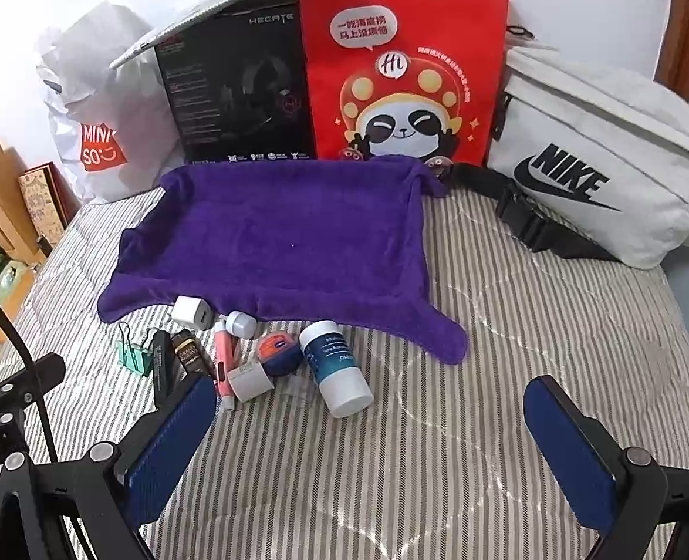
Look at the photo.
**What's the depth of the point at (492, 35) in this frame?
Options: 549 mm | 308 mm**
308 mm

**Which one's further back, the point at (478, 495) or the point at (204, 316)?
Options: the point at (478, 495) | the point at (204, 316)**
the point at (204, 316)

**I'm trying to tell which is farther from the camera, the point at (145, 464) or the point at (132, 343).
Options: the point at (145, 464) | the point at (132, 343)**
the point at (132, 343)

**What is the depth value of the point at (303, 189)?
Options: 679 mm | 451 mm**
451 mm

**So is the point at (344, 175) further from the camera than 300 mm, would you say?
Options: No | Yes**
Yes

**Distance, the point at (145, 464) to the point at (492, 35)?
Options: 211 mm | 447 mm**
447 mm

